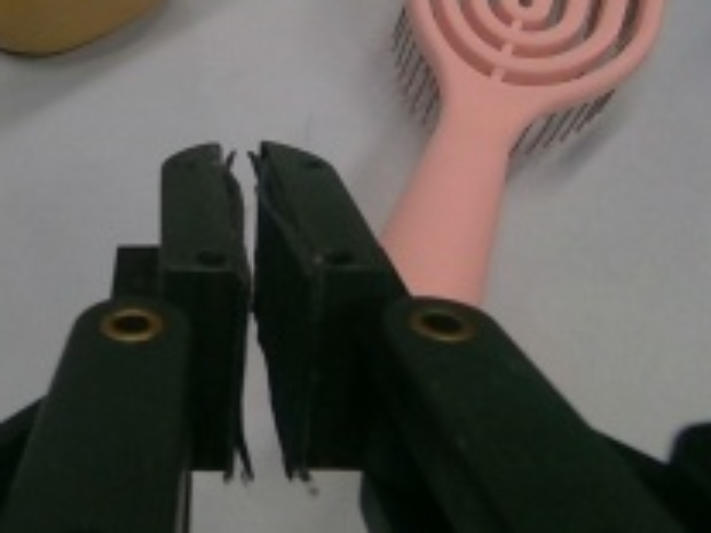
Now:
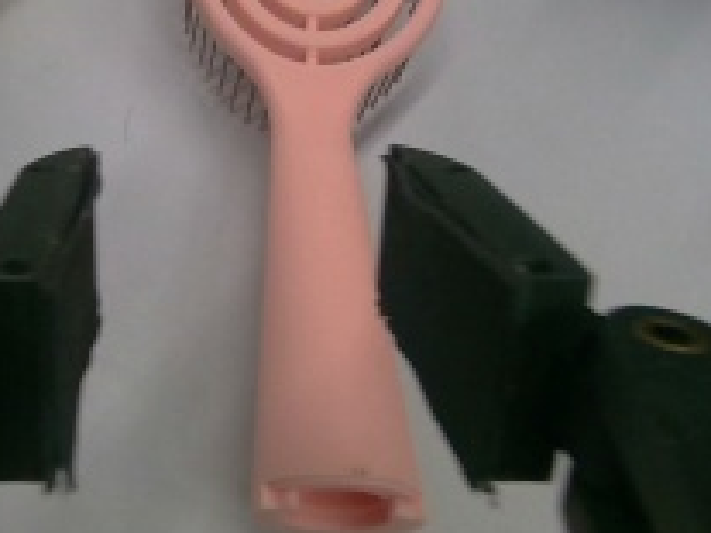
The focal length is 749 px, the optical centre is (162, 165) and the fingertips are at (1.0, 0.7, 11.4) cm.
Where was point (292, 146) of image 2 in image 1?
[455, 143]
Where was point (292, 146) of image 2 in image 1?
[455, 143]
